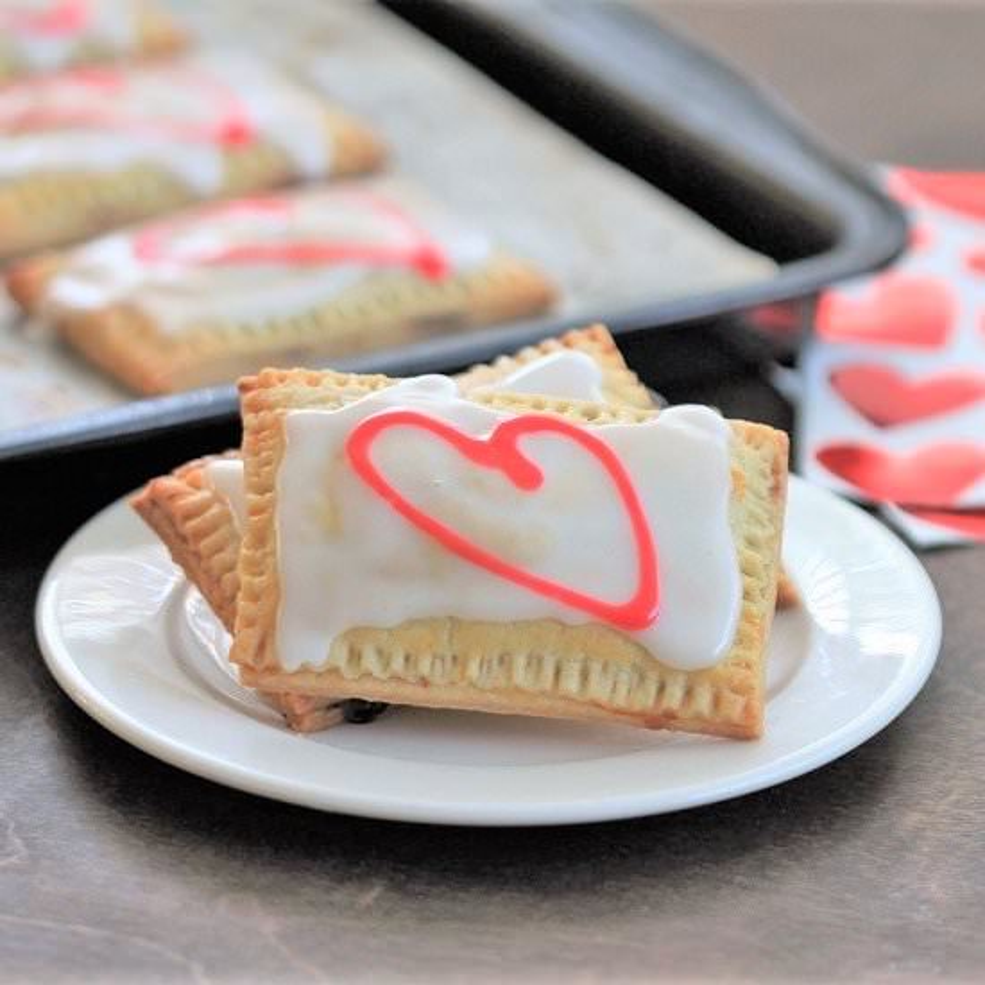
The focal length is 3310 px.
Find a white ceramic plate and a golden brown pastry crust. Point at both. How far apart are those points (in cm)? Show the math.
White ceramic plate: pixel (468, 753), depth ≈ 62.6 cm
Golden brown pastry crust: pixel (511, 649), depth ≈ 62.6 cm
Difference in the image plane ≈ 2.1 cm
Depth difference = 62.6 − 62.6 = 0.0 cm
Straight-line distance = √(difference in the image plane² + depth difference²) = √(2.1² + 0.0²) = 2.1 cm
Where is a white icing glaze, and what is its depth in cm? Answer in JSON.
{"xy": [505, 520], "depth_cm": 63.0}
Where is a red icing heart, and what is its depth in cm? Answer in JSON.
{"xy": [298, 251], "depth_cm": 90.4}
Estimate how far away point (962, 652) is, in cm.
70.2
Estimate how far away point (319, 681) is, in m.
0.62
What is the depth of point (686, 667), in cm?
62.4
